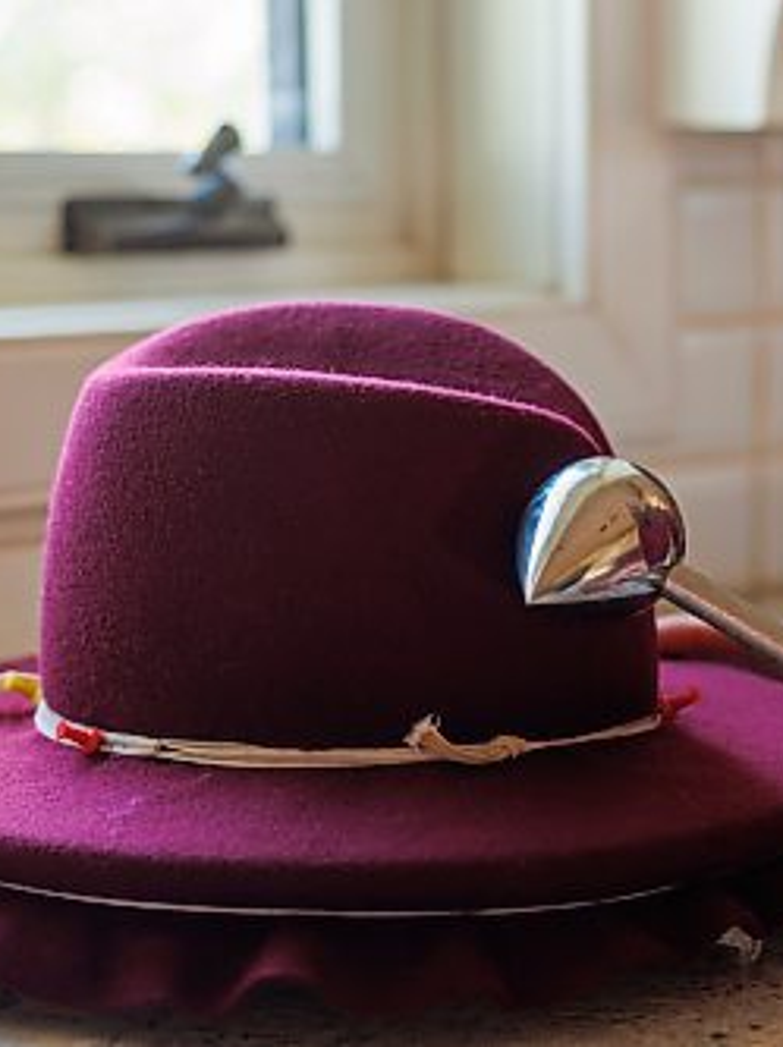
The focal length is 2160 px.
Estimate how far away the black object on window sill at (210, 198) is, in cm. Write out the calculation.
Edges: (61, 213), (277, 206)
True size ≈ 10.8 cm
Size in the image = √((277 − 61)² + (213 − 206)²) = 216 px
Depth = focal length × true size ÷ size in the image = 2160 × 10.8 ÷ 216 = 108.0 cm
